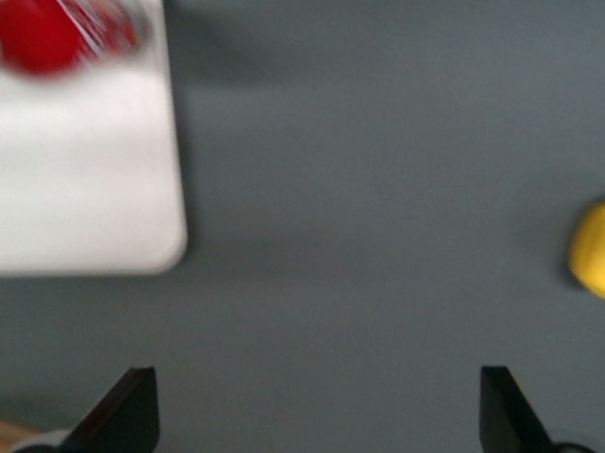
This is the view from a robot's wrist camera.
need the TCP aimed at the bottle, camera frame up or down? Format: JSON
=> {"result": "up"}
How much farther forward along the gripper's axis is the bottle than the fingertips in centimeters? Format: JSON
=> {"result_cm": 13.1}
Is the bottle leftwards compared to the claw? Format: JSON
=> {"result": true}
